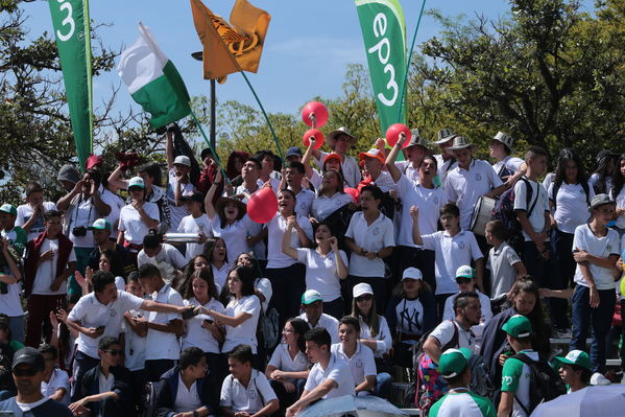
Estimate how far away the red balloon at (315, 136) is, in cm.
1276.6
